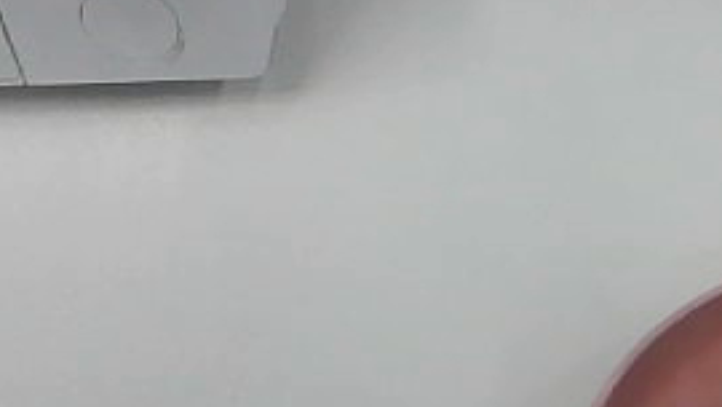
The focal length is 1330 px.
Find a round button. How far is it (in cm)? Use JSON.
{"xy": [129, 20], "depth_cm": 48.6}
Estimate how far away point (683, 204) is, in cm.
47.8
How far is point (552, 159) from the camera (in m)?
0.496
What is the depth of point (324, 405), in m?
0.420
